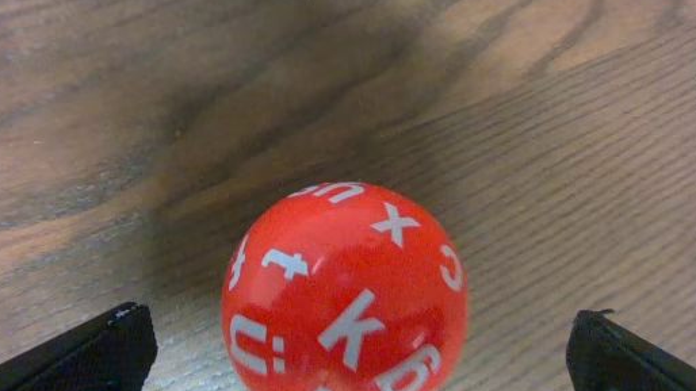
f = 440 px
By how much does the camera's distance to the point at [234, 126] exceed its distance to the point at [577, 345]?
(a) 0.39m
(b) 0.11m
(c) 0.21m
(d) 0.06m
d

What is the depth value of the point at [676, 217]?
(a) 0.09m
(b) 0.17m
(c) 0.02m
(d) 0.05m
b

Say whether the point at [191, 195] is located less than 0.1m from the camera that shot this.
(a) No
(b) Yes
a

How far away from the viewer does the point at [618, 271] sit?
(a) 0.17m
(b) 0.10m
a

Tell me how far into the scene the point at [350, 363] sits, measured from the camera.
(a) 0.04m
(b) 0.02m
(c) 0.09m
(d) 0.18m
c

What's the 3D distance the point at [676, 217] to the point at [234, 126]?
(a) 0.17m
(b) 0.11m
a

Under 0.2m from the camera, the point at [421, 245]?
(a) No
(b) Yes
b

